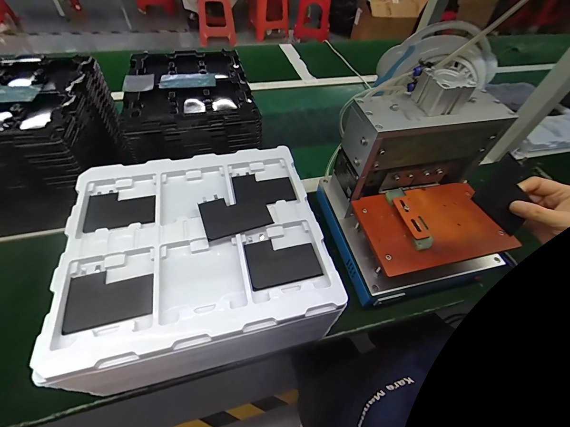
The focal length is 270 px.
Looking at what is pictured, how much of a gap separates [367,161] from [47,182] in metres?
0.494

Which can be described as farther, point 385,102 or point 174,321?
point 385,102

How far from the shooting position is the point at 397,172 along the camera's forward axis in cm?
43.6

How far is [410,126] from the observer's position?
0.360 metres

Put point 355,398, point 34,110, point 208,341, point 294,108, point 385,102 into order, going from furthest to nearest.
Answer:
point 294,108
point 355,398
point 34,110
point 385,102
point 208,341

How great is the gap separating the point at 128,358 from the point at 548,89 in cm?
88.5

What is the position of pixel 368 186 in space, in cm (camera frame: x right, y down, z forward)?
(13.9, -4.5, 45.3)

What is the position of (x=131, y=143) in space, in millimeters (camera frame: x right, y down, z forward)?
(-247, -112, 438)

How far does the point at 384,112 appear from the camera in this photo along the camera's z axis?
0.374 m

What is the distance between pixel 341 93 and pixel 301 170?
0.402 metres

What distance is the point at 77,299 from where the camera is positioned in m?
0.301

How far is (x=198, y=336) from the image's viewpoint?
0.920 feet

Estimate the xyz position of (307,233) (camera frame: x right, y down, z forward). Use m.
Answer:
(0.031, 0.028, 0.375)

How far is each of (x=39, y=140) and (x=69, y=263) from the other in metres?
0.198

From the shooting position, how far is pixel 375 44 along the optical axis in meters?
1.003

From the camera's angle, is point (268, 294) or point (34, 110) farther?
point (34, 110)

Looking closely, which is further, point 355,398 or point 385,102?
point 355,398

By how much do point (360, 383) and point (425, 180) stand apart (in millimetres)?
429

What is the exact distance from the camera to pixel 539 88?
584mm

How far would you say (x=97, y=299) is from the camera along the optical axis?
0.301 m

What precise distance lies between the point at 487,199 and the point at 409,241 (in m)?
0.118

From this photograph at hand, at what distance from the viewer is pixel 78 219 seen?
0.355 m

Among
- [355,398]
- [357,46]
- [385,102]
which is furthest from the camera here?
[357,46]
